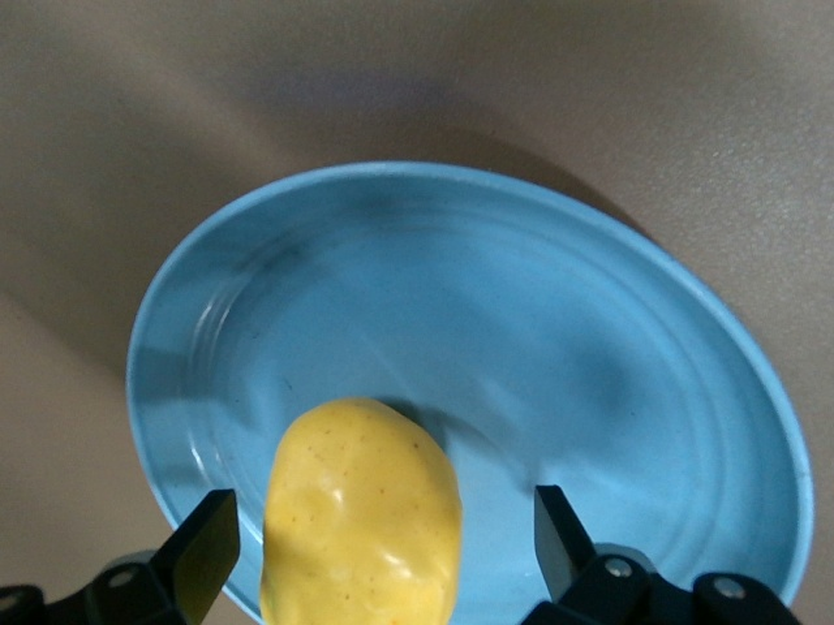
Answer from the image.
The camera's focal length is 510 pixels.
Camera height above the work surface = 0.133 meters.
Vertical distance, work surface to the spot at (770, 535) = 0.016 meters.
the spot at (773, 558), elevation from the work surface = 0.018 meters.
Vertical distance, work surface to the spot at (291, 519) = 0.046 meters.
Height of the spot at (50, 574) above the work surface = 0.000 meters.
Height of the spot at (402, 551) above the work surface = 0.044 meters.
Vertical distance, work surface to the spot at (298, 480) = 0.042 meters.
